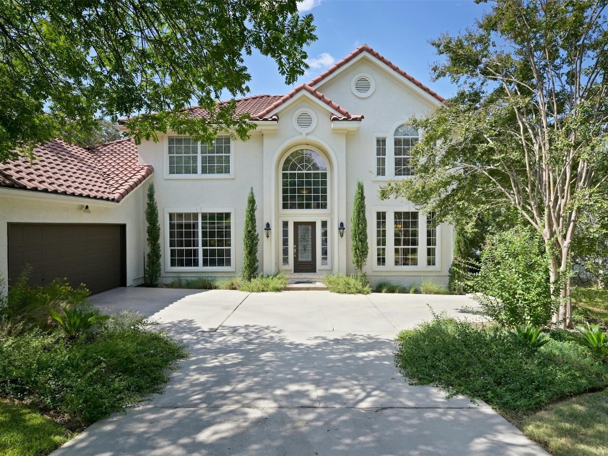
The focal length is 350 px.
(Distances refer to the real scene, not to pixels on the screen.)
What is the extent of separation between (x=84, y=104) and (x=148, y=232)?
26.7 ft

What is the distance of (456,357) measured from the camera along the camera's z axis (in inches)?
208

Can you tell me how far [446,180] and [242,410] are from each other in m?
7.45

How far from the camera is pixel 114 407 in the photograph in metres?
4.15

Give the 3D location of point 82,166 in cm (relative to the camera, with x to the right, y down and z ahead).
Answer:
(-771, -215, 1222)

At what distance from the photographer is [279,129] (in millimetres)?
13680

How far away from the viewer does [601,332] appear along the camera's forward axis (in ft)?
18.7

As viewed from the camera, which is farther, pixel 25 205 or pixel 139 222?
pixel 139 222

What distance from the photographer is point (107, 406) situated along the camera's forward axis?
4083 mm

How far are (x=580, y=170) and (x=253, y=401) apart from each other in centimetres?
794

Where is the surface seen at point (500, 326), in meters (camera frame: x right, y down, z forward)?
(3.97, 1.98, 7.05)

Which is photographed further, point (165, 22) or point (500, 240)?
point (500, 240)

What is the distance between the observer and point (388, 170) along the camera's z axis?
14.0m

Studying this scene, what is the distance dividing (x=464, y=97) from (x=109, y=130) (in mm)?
31375

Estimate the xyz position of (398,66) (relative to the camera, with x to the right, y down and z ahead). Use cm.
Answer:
(378, -646, 1397)

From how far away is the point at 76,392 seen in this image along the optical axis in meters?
4.06

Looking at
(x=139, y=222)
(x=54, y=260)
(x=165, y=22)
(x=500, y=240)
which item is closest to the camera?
(x=165, y=22)

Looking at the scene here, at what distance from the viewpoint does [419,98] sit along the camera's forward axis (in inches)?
553

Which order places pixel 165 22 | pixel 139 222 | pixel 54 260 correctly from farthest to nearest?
pixel 139 222
pixel 54 260
pixel 165 22

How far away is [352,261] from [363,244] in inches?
30.8

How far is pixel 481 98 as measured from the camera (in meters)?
8.96

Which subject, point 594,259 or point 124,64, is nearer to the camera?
point 124,64

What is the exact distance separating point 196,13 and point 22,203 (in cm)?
644
